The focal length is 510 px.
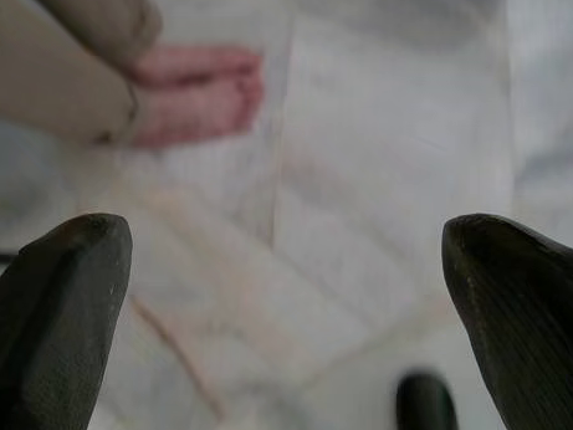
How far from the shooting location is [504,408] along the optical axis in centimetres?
8.6

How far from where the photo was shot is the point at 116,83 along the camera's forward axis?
62.7 centimetres

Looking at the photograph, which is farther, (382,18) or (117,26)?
(382,18)

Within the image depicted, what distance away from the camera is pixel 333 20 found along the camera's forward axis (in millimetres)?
825

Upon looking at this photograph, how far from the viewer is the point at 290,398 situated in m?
0.676

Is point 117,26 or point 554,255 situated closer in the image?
point 554,255

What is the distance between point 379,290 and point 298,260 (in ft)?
0.381

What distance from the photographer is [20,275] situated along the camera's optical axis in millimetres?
69

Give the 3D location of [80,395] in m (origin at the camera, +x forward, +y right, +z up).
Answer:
(0.077, -0.032, -0.028)

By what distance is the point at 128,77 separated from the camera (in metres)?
0.719

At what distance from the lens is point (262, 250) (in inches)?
28.69

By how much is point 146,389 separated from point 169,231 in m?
0.223

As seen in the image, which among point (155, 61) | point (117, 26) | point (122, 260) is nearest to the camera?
point (122, 260)

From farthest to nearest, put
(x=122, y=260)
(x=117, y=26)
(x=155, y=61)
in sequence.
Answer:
(x=155, y=61) → (x=117, y=26) → (x=122, y=260)

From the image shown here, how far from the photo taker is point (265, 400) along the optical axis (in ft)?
2.225

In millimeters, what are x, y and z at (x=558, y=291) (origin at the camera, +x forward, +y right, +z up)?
(71, 36, -10)

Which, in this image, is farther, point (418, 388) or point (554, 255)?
point (418, 388)

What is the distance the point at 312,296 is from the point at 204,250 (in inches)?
6.67

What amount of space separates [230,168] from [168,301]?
0.216 metres

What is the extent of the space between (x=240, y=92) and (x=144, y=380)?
0.443 metres

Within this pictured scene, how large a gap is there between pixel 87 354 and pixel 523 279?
0.067 metres

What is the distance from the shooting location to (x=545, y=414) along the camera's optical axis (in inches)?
2.89

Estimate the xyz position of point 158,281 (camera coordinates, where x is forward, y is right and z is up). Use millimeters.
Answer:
(734, -187, -98)
